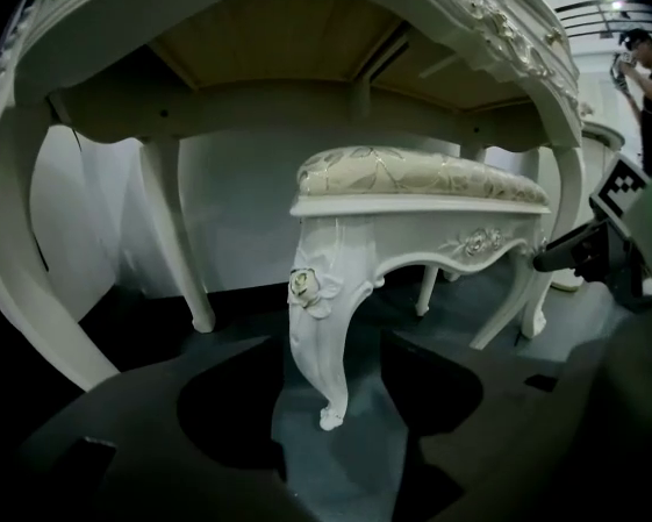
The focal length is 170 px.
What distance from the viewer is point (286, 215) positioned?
44.7 cm

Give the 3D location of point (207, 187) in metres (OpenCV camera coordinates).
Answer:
(-0.294, -0.177, 0.366)

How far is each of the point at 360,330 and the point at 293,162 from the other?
1.595 ft

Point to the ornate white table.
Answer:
[306,22]

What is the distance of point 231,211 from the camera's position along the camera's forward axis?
40.8 centimetres

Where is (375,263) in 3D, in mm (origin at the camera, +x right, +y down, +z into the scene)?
(35, 2, 121)

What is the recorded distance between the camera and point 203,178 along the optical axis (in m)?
0.35

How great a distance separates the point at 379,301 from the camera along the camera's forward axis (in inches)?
22.74

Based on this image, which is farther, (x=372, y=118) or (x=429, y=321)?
(x=429, y=321)

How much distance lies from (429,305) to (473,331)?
171 millimetres

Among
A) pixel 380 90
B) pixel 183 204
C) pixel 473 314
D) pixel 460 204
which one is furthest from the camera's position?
pixel 473 314

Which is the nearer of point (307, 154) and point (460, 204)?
point (460, 204)

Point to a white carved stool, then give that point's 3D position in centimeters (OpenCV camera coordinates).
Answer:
(422, 202), at (6.3, -3.7, 10.1)

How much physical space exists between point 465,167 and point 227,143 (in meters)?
0.45

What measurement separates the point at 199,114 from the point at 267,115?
0.487 ft

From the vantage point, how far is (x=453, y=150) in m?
0.41

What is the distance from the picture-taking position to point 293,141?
351 millimetres

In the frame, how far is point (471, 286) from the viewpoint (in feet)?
2.00

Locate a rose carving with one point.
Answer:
[306,287]

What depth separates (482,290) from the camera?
582mm
